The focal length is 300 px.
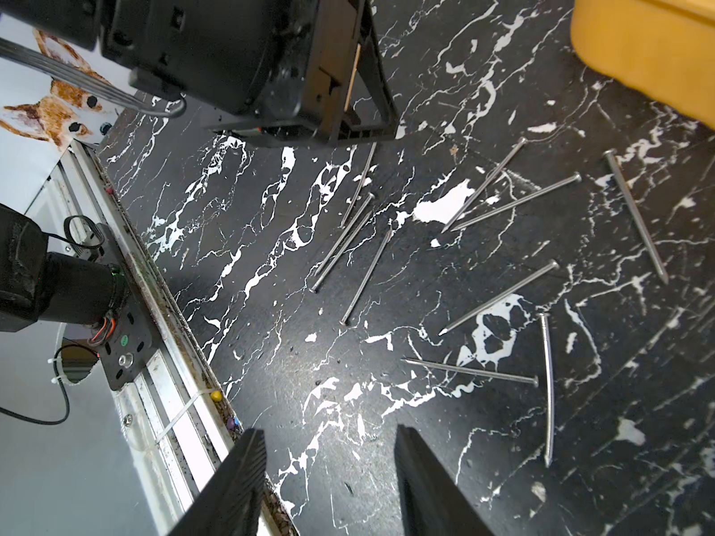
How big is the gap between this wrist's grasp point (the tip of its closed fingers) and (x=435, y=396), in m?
0.114

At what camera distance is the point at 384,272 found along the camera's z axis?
0.222m

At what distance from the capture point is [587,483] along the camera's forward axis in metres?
0.160

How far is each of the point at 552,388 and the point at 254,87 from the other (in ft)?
0.695

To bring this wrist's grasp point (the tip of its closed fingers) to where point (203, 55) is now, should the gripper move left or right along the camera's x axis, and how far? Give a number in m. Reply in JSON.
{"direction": "left", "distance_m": 0.057}

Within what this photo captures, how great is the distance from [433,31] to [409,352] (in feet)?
0.803

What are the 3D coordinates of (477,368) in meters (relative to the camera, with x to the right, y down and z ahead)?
(0.071, 0.056, 0.188)

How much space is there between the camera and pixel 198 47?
0.120m

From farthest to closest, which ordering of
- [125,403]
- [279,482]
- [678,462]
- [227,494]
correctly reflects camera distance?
[125,403] → [279,482] → [678,462] → [227,494]

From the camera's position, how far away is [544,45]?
225mm

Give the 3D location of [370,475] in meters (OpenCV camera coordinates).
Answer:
(0.007, 0.123, 0.192)

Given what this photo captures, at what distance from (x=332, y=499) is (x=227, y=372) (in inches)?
4.84

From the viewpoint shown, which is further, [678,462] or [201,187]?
[201,187]

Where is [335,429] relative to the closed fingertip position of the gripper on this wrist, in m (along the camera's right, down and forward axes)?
(-0.007, 0.052, 0.112)

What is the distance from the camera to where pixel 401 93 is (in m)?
0.256

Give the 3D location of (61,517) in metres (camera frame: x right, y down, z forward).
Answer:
(-0.292, 0.231, 0.267)

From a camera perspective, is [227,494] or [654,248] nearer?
[227,494]

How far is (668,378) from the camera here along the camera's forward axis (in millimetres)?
161

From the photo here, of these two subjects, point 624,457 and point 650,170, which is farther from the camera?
point 650,170

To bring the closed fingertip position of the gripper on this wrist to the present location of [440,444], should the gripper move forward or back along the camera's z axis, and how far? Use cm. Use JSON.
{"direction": "forward", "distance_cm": 9.0}

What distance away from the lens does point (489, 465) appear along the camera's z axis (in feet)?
0.571

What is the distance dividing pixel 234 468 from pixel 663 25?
0.791 ft

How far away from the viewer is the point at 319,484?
200 millimetres

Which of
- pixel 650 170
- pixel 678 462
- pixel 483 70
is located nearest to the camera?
pixel 678 462

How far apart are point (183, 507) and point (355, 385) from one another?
174 millimetres

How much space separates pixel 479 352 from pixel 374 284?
79 mm

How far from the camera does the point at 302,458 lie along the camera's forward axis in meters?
0.208
